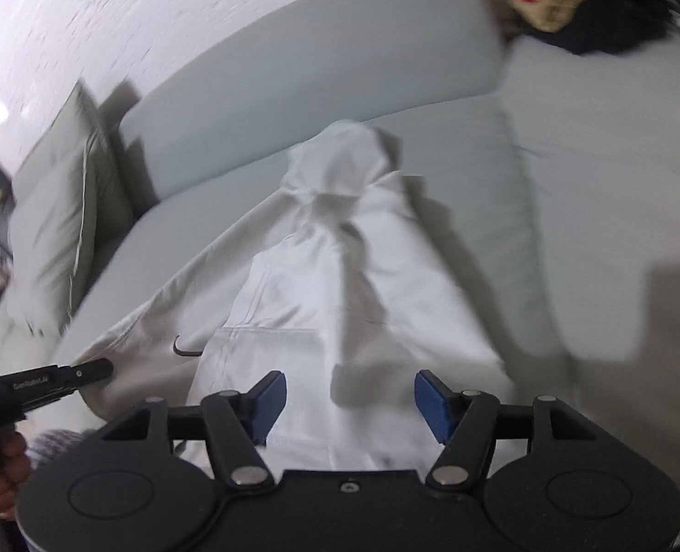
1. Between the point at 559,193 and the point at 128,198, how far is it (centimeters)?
approximately 97.1 cm
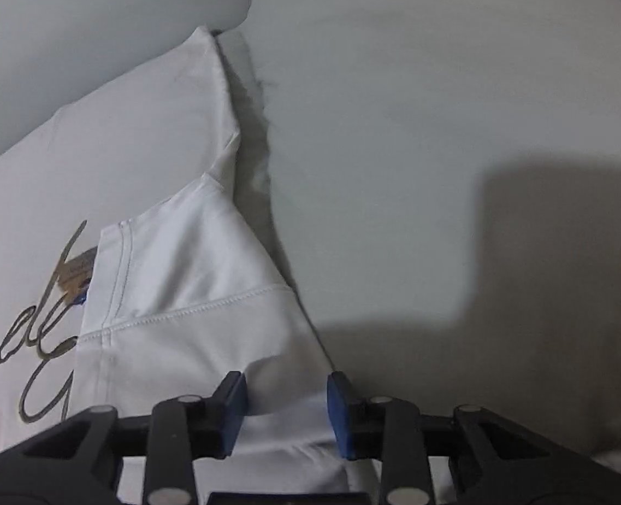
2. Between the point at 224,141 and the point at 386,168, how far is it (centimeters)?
approximately 13.9 cm
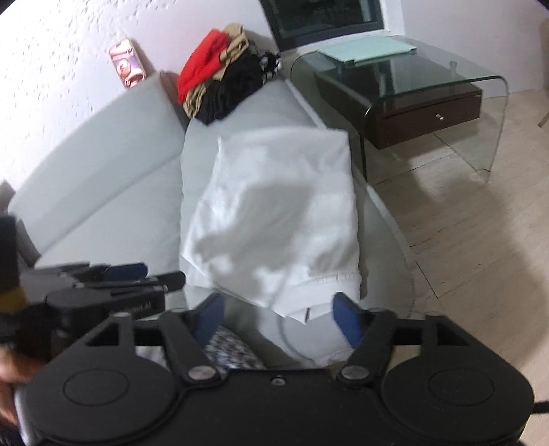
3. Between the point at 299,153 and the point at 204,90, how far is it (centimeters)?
approximately 32.9 cm
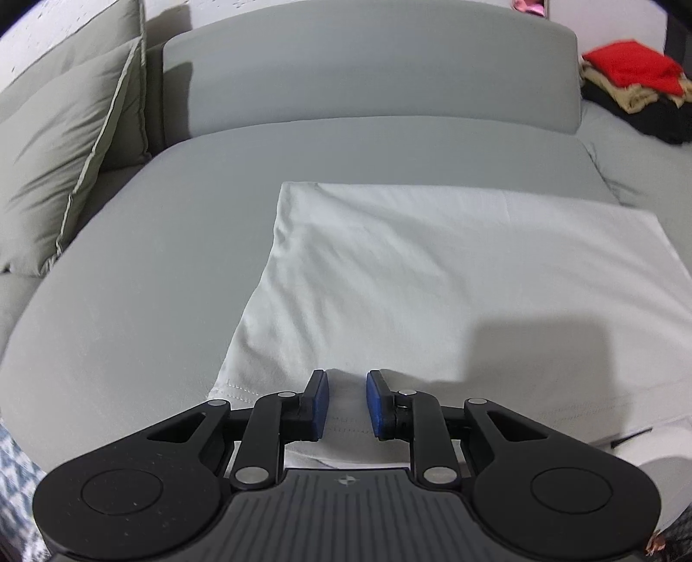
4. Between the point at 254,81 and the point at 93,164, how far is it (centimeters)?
approximately 33.8 cm
